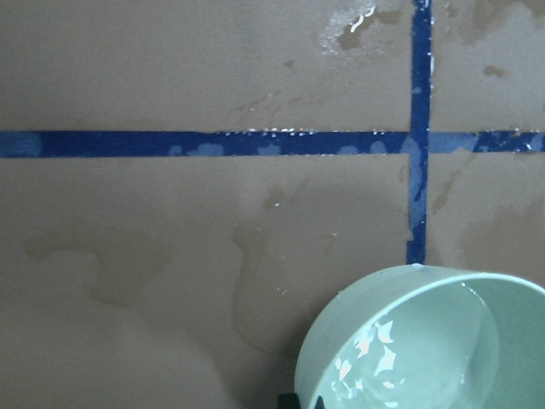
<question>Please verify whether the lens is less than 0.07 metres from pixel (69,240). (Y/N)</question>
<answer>N</answer>
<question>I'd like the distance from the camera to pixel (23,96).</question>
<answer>0.143 metres</answer>
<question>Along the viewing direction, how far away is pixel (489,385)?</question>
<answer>0.190 metres</answer>
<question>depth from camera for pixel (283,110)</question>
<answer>0.166 metres</answer>
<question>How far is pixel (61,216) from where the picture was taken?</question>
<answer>0.150 metres</answer>
